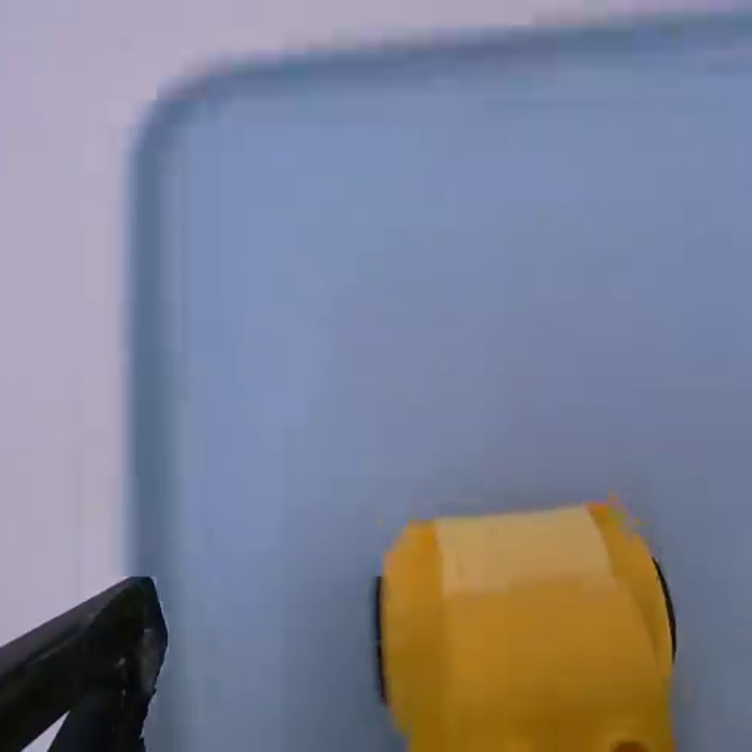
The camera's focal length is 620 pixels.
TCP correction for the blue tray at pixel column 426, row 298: left: 0.4 inches and up: 0.8 inches
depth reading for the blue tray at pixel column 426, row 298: 6.4 inches
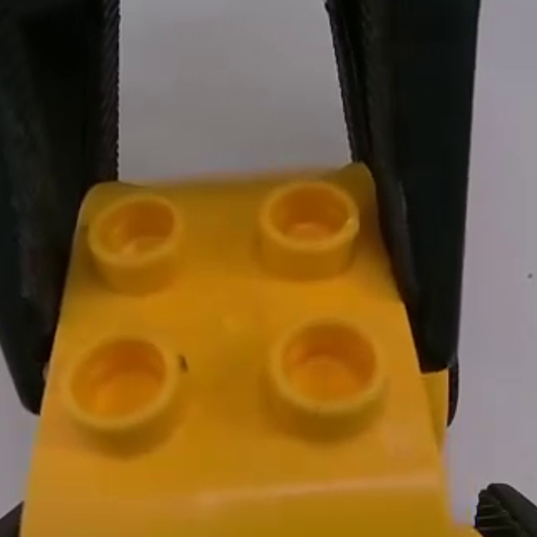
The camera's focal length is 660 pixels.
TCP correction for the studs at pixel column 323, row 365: right: 0.2 inches and up: 1.6 inches
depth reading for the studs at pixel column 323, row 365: 2.3 inches
